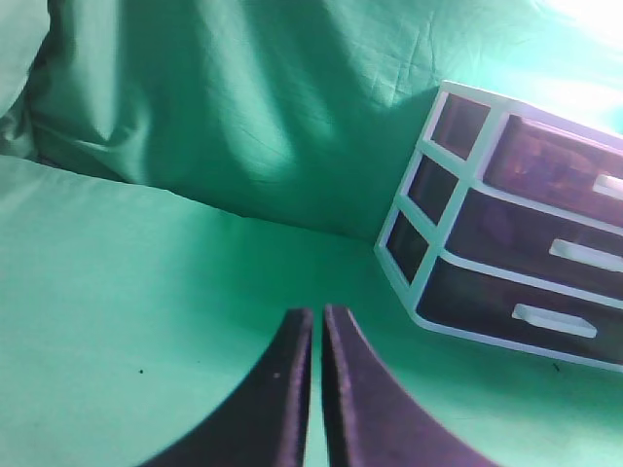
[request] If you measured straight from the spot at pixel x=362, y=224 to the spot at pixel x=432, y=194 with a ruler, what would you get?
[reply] Close to 16.5 centimeters.
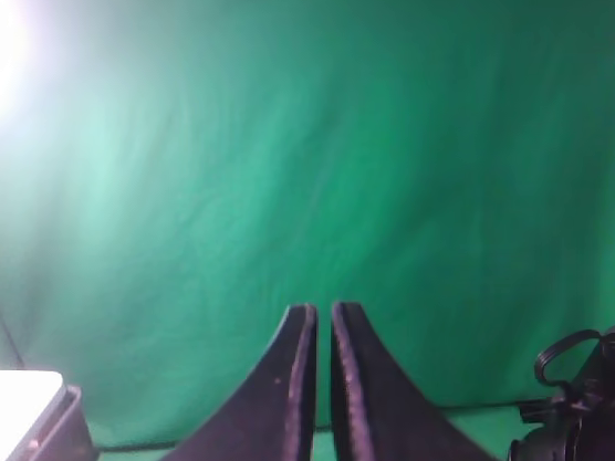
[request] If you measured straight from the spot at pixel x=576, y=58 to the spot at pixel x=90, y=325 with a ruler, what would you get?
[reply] Close to 69.5 centimeters.
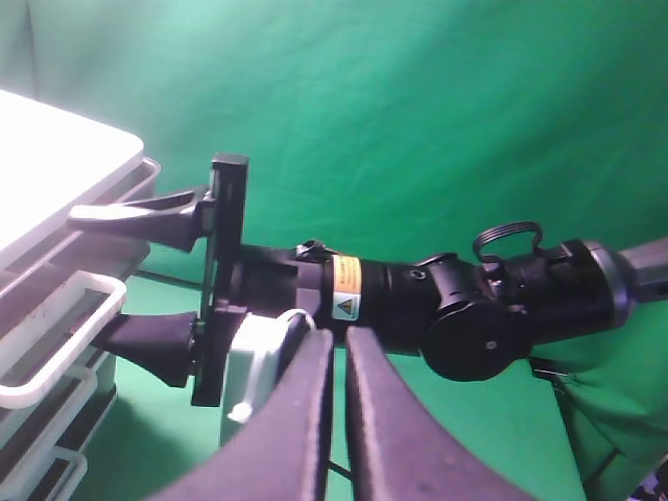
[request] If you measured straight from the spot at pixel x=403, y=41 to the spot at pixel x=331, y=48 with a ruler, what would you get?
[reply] Close to 7.4 centimeters.
